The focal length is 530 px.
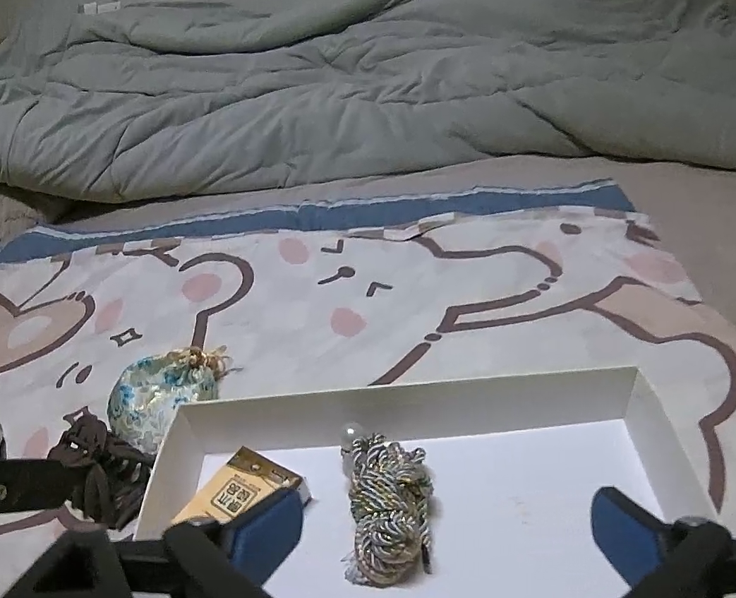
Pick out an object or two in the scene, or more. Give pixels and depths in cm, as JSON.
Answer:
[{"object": "white shallow box", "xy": [660, 431], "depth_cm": 28.5}, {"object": "yellow tissue pack", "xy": [228, 496], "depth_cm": 29.8}, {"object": "crumpled grey duvet", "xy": [369, 80], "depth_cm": 79.1}, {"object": "floral brocade pouch", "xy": [157, 397], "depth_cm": 37.6}]

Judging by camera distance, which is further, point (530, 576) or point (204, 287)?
point (204, 287)

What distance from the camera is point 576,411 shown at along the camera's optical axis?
1.104 ft

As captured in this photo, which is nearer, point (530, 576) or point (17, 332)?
point (530, 576)

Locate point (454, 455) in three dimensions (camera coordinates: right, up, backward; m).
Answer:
(0.057, -0.104, -0.334)

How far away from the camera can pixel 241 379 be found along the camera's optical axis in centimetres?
42.4

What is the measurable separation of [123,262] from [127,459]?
31.0 centimetres

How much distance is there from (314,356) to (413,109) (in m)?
0.459

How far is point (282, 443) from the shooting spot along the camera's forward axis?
0.351 meters

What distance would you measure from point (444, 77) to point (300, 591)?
711 millimetres

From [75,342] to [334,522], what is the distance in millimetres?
349

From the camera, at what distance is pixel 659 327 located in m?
0.402

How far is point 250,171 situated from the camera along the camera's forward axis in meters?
0.745

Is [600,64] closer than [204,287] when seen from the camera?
No

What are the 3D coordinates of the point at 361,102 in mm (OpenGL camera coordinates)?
(-17, 293, -750)

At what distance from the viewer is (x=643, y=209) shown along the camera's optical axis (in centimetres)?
60.6

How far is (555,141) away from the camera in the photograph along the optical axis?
742 mm

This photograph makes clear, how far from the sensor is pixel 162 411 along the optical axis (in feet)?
1.207
